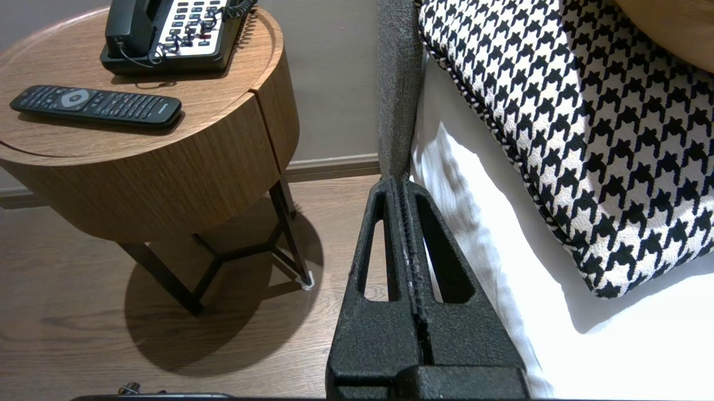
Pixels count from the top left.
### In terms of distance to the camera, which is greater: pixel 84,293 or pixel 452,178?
pixel 84,293

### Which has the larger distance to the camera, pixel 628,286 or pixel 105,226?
pixel 105,226

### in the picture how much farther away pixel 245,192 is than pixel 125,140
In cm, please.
10.0

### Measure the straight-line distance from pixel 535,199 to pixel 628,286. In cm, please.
8.5

